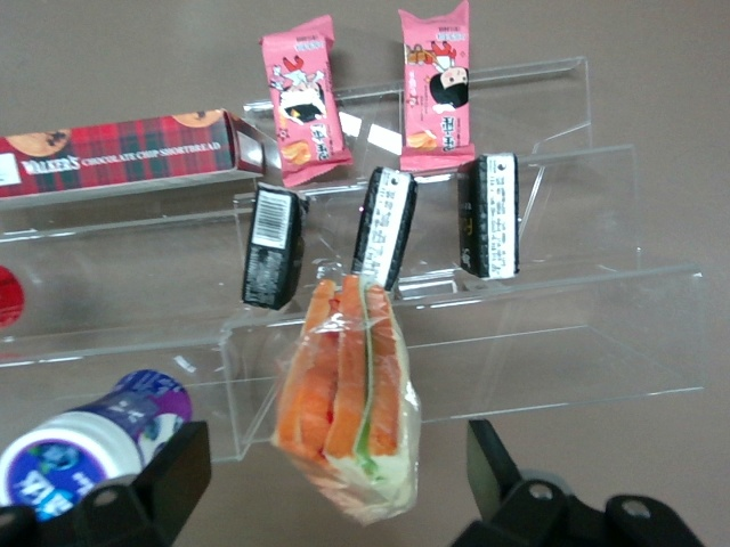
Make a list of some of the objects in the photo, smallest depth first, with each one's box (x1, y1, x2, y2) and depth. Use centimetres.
wrapped sandwich: [273, 275, 420, 524], 17.2 cm
blue white plastic bottle: [0, 370, 192, 521], 18.6 cm
black wrapped snack: [459, 154, 519, 279], 25.8 cm
black wrapped snack: [351, 168, 417, 291], 26.2 cm
black wrapped snack: [242, 183, 308, 310], 26.5 cm
red plaid cookie box: [0, 109, 263, 201], 28.9 cm
red round object: [0, 266, 25, 327], 31.4 cm
pink snack packet: [399, 0, 476, 171], 32.3 cm
pink snack packet: [260, 15, 352, 187], 33.4 cm
clear acrylic display stand: [0, 59, 704, 460], 40.6 cm

